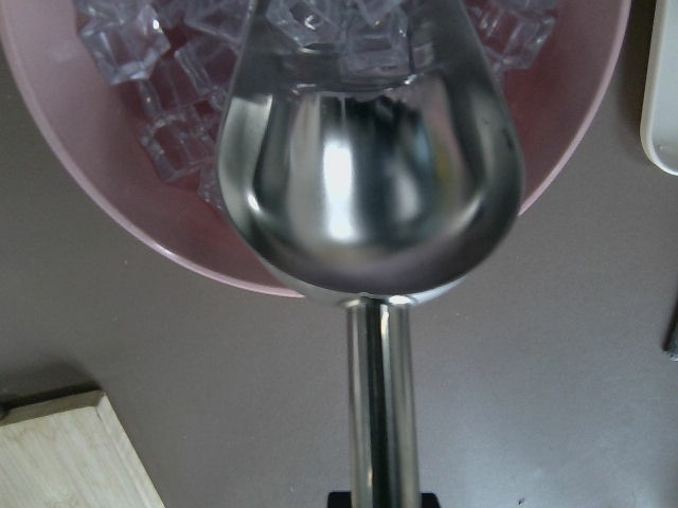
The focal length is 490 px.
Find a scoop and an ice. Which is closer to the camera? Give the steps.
Scoop: at (371, 189), depth ≈ 12.8 cm
Ice: at (125, 50), depth ≈ 19.0 cm
Depths: 12.8 < 19.0
Answer: scoop
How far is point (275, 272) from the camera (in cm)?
13.2
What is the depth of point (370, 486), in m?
0.103
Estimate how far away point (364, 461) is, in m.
0.105
